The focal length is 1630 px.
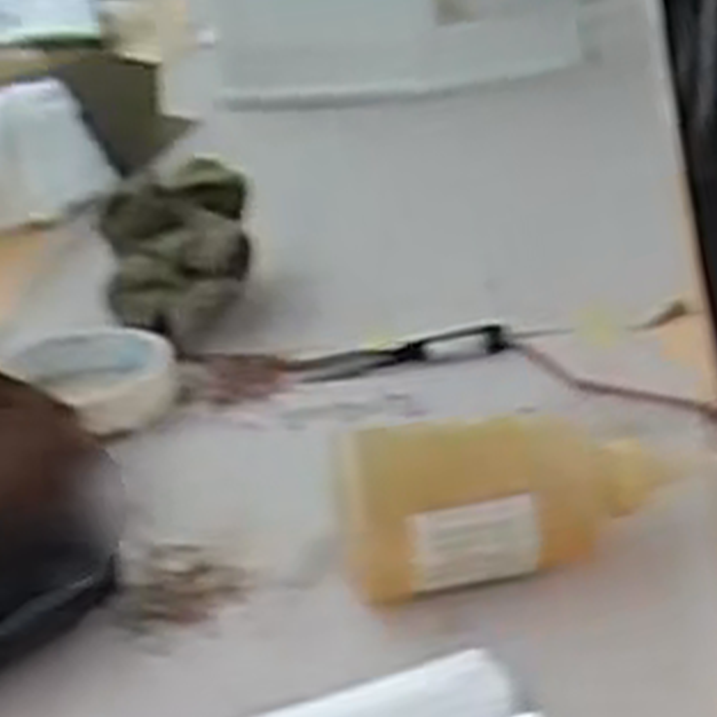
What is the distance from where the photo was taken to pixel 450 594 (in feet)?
1.980

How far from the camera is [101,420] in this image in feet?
2.459

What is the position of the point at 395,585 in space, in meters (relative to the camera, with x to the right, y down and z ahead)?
(0.014, 0.085, 0.608)

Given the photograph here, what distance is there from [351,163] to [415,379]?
1.430 feet

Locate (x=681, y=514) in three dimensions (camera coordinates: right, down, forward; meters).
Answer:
(0.124, 0.059, 0.614)

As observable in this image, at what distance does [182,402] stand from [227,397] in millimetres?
23

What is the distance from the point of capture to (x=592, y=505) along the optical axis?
612 millimetres

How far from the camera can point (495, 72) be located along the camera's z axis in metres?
1.151

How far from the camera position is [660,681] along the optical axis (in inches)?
21.62

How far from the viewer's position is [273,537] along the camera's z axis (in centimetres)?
66.9

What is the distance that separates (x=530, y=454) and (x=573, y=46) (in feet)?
2.128

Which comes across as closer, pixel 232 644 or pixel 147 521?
pixel 232 644

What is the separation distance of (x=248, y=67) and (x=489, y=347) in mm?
432

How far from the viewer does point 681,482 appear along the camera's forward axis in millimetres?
626

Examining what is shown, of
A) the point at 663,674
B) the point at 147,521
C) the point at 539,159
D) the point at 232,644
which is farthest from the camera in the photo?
the point at 539,159

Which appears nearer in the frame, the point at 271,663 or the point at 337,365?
the point at 271,663

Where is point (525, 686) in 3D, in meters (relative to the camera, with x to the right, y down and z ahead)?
(0.057, 0.112, 0.551)

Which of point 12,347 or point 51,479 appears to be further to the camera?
point 12,347

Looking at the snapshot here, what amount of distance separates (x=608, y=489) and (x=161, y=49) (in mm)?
799

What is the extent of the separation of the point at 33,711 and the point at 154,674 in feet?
0.145

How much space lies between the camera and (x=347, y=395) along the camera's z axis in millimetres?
774

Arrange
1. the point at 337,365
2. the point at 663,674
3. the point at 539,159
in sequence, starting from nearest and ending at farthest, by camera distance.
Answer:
the point at 663,674 → the point at 337,365 → the point at 539,159

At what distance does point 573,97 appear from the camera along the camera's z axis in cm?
124.3
